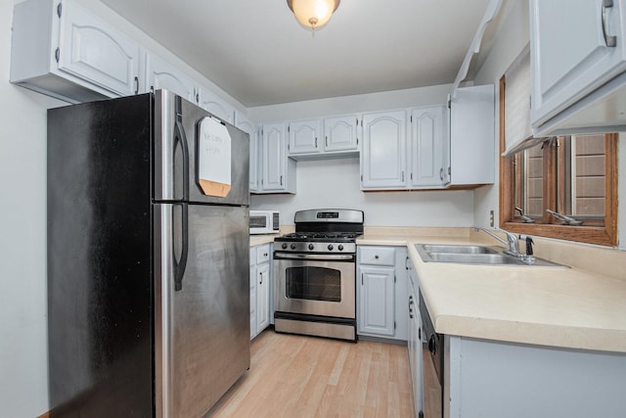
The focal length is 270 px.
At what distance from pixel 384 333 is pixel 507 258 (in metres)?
1.29

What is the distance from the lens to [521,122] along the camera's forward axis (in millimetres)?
1611

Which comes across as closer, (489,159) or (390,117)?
(489,159)

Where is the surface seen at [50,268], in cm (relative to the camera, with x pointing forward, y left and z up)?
(146, 141, -32)

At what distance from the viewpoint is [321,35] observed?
81.0 inches

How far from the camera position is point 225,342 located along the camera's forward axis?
1646 millimetres

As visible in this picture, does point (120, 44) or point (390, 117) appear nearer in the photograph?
point (120, 44)

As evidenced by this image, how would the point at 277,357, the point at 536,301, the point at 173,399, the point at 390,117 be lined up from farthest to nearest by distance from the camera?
the point at 390,117
the point at 277,357
the point at 173,399
the point at 536,301

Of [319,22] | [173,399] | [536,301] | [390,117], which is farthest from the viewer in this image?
[390,117]

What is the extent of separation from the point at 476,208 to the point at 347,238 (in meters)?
1.32

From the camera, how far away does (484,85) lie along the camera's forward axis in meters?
2.19

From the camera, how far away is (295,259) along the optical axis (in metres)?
2.55

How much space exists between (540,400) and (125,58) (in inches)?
89.1

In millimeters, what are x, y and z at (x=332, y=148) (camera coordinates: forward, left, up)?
(2859, -201, 639)

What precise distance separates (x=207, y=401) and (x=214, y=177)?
1230 mm

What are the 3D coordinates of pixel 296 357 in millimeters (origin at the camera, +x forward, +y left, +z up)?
(2154, 128, -1180)

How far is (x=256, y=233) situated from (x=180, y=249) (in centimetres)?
150

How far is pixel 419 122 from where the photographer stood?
8.59 ft

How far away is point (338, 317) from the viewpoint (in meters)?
2.44

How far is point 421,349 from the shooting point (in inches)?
43.8

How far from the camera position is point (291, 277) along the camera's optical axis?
8.45 feet

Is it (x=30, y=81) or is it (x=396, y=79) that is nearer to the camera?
(x=30, y=81)

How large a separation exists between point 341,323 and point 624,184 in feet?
6.62
